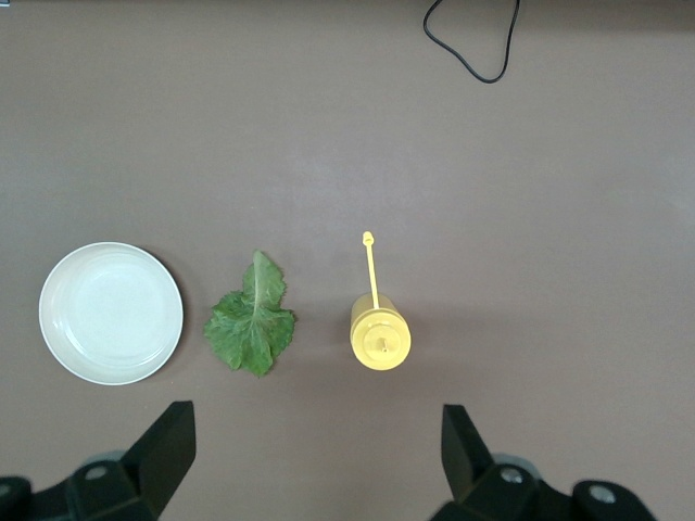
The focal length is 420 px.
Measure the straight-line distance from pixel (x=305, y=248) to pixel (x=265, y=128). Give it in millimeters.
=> Around 175 mm
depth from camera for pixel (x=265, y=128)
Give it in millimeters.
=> Around 584 mm
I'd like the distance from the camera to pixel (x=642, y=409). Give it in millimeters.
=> Around 598 mm
